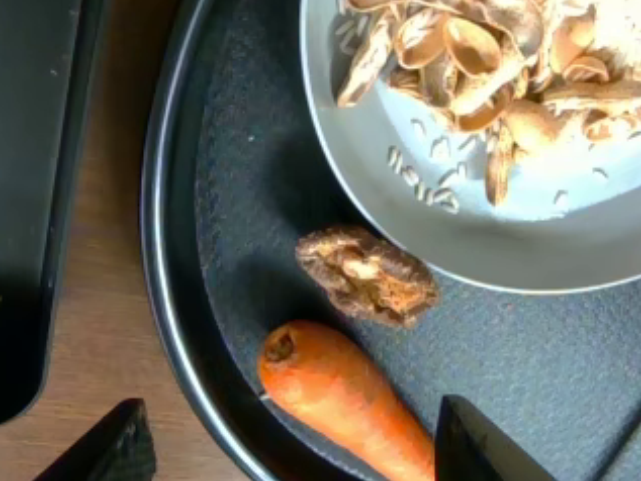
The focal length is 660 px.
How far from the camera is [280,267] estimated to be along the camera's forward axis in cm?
22.8

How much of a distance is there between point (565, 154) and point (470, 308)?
0.067 meters

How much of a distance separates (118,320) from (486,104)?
0.470 feet

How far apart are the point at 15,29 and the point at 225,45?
0.058m

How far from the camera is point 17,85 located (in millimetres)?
183

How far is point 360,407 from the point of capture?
0.229m

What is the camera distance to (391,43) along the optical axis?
0.601ft

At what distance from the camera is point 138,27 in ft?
0.594

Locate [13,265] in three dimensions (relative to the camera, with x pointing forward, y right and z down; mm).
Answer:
(211, -100, 8)

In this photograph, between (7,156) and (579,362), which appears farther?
(579,362)

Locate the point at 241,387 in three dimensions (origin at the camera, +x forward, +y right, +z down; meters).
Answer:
(0.247, -0.030, 0.054)

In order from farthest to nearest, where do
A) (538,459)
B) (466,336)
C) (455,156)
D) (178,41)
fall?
(538,459)
(466,336)
(455,156)
(178,41)

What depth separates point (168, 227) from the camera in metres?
0.196

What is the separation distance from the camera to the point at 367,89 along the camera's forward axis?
19.5cm

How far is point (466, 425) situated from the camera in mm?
85

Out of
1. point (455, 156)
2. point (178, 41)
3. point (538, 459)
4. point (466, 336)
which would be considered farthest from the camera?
point (538, 459)

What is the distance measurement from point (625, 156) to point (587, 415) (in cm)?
12.4

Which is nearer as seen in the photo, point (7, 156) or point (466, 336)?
point (7, 156)

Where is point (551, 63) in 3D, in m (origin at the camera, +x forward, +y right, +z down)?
(0.189, 0.067, -0.051)

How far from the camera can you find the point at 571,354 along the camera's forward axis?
0.892 ft

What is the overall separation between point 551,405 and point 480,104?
0.502 ft

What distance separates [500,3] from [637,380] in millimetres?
190

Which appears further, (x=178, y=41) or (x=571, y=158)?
(x=571, y=158)
